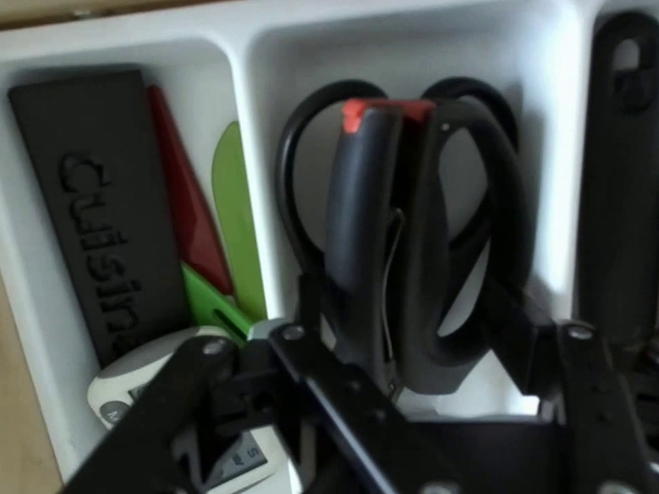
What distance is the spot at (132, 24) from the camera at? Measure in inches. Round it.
6 in
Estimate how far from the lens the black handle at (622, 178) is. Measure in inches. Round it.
7 in
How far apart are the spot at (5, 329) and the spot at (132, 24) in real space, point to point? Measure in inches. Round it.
5 in
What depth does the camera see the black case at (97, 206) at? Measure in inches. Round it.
7 in
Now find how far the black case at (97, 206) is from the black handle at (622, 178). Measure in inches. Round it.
7 in
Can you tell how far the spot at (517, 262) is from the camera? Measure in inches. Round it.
7 in
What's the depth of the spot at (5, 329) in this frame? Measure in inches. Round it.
7 in
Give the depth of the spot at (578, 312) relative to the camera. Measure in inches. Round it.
8 in
